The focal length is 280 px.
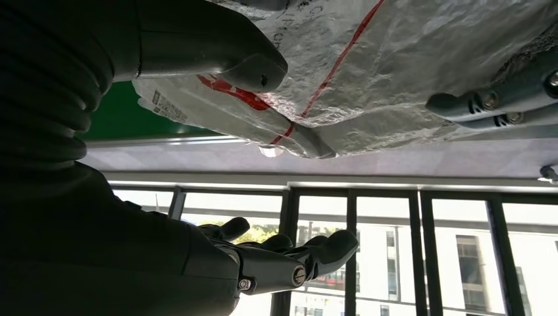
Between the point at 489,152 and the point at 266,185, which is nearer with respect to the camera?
the point at 489,152

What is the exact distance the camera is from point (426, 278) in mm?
2759

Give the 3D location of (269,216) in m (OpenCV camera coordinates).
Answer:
(-0.104, 0.634, 3.258)

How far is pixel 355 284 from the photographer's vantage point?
2.794m

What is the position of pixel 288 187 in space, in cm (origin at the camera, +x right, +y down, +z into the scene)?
(11.2, 29.6, 319.7)

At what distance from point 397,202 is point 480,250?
35.32 inches

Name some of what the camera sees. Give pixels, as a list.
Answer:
- bag [408,59]

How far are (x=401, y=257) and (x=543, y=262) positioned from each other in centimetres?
129.9

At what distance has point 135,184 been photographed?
347.8cm

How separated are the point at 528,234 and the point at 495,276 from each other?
543 millimetres

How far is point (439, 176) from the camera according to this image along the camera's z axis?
111.68 inches

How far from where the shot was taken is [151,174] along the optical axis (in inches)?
133.68

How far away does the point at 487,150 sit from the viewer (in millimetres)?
2242

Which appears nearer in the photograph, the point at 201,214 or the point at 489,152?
the point at 489,152

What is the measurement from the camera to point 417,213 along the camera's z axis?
297.9cm

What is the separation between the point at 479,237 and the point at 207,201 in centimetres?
296.2

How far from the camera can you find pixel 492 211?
2858mm
